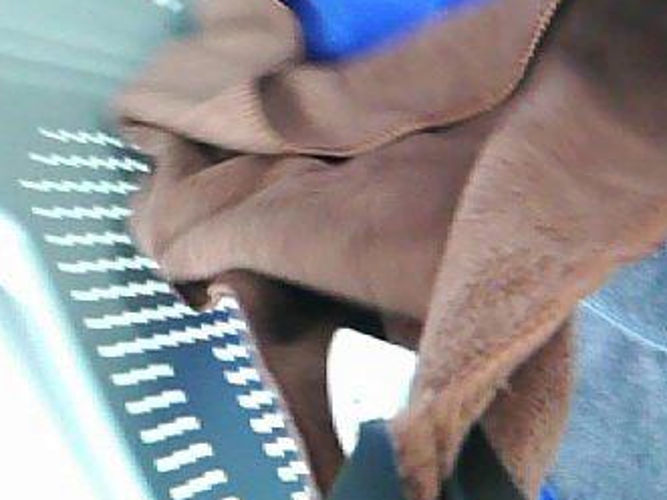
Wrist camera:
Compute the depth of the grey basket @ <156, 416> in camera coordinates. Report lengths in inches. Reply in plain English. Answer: Roughly 13.3 in.
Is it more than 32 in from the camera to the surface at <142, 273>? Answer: No
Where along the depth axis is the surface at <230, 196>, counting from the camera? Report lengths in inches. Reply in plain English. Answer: The surface at <230, 196> sits about 15.0 in away.
